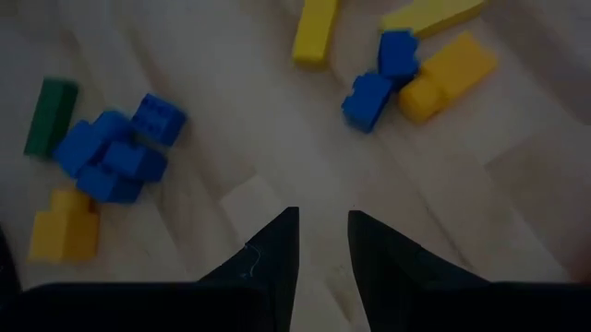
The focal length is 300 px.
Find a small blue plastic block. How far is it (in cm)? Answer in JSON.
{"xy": [159, 119], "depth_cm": 24.1}
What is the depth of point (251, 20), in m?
0.260
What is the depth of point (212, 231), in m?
0.240
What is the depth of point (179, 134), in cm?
25.8
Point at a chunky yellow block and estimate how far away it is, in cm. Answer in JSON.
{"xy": [428, 17], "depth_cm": 21.6}
